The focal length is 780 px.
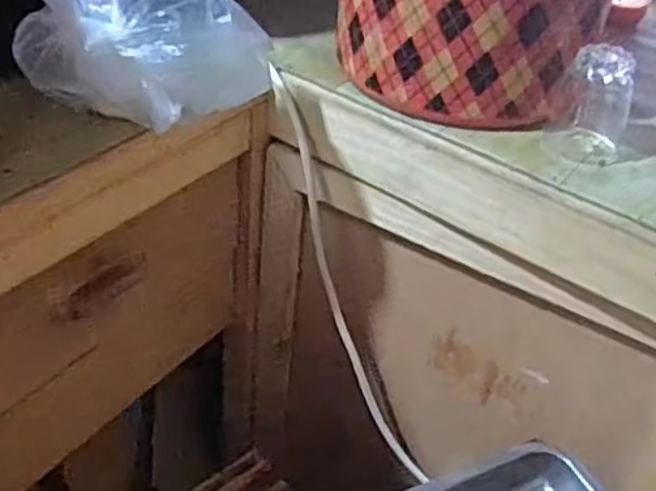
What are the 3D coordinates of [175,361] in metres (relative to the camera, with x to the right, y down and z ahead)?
(-0.195, 0.148, 1.007)

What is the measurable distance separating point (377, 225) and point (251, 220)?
0.565 feet

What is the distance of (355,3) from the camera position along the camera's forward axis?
0.749 meters

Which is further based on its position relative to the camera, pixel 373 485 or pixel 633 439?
pixel 373 485

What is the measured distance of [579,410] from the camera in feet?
2.698

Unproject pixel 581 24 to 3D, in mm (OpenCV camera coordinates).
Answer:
(236, -207, 717)

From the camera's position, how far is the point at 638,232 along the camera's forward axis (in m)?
0.660

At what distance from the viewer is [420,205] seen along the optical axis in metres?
0.792

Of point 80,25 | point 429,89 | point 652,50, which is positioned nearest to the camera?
point 80,25

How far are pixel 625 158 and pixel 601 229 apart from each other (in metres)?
0.101

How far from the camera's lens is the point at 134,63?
0.639 meters

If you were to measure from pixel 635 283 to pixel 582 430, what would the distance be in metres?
0.221

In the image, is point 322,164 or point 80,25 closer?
point 80,25

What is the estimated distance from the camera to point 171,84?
0.662 meters

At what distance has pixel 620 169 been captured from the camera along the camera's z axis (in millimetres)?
720

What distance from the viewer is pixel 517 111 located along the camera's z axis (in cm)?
75.2

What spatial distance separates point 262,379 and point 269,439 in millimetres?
96

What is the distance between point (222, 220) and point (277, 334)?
188mm

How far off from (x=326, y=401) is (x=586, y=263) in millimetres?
472

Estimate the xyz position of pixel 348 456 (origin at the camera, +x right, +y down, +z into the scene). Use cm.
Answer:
(2.8, 28.8, 108.1)

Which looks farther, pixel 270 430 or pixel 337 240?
pixel 270 430

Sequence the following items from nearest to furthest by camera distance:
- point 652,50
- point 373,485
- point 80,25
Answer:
point 80,25
point 652,50
point 373,485

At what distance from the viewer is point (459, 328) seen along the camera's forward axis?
0.867 m
